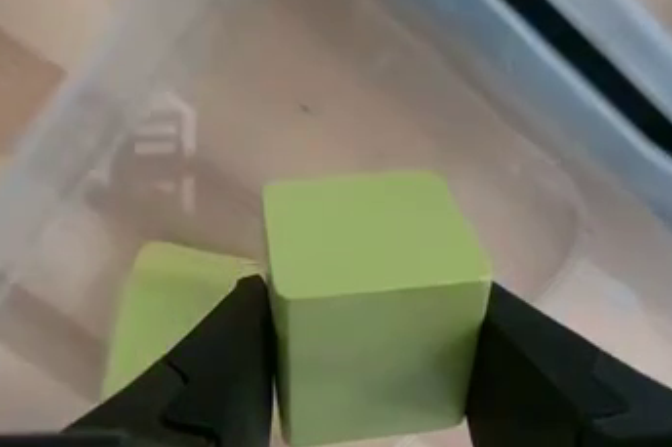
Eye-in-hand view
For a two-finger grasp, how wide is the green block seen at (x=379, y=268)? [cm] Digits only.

2.7

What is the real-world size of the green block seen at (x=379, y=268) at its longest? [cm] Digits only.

4.0

